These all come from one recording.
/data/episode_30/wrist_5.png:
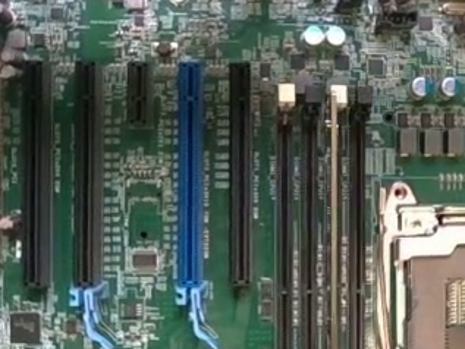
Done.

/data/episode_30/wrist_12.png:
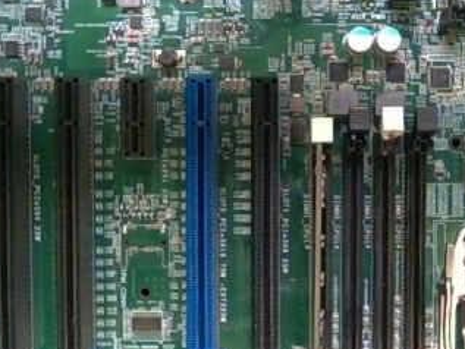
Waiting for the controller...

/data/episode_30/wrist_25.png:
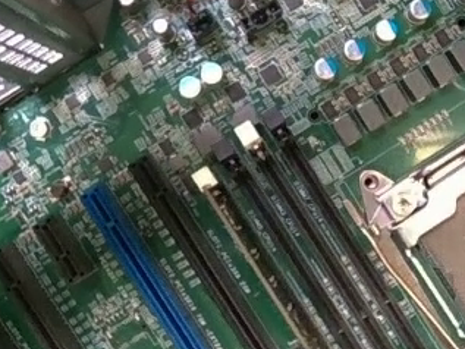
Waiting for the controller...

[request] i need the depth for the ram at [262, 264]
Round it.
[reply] It's 22 cm away.
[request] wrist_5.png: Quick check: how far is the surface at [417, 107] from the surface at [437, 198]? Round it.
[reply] Estimated: 4 cm.
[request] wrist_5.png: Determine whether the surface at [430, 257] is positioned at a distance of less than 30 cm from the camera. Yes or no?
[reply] yes
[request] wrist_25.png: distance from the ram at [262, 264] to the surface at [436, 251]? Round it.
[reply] 7 cm or so.
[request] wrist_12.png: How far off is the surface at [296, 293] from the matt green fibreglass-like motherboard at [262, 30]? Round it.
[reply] My estimate is 9 cm.
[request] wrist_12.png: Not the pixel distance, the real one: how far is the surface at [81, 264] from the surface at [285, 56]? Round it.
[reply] It's about 10 cm.
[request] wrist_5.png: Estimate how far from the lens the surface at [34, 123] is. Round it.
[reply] I'd say 24 cm.
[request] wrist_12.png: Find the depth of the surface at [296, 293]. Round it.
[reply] Depth: 19 cm.
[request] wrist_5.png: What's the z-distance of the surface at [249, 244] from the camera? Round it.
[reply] Roughly 24 cm.
